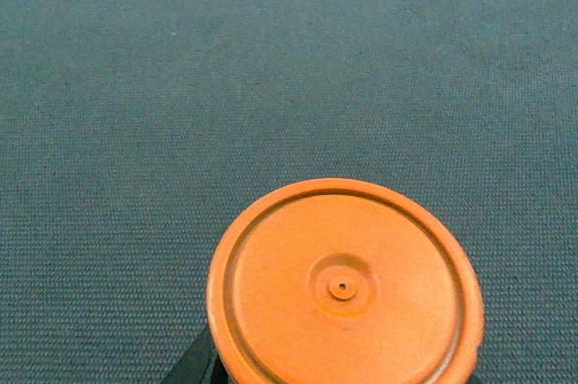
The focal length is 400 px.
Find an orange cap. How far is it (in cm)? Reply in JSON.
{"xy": [344, 298], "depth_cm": 6.6}
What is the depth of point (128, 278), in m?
0.158
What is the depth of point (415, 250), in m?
0.070
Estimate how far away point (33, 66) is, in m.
0.244
